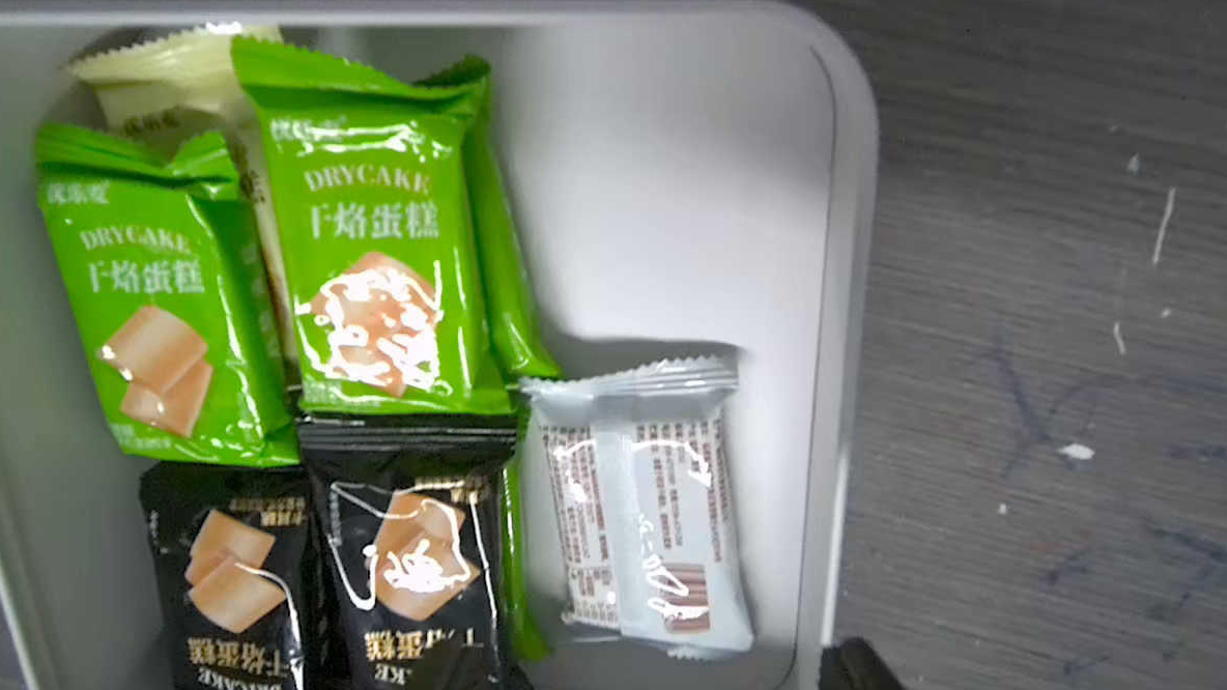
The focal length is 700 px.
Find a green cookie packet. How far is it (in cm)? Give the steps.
Location: (149, 223)
Edge pixels: (132, 142), (196, 460)
Apparent size = sqrt((196 - 132)^2 + (460 - 142)^2) = 324 px
Real size ≈ 7.1 cm
Depth = focal length * real size / apparent size = 700 * 7.1 / 324 = 15.3 cm
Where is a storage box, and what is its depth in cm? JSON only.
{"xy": [688, 119], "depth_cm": 16.7}
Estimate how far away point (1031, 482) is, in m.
0.18
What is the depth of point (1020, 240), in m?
0.17
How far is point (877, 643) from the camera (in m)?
0.20
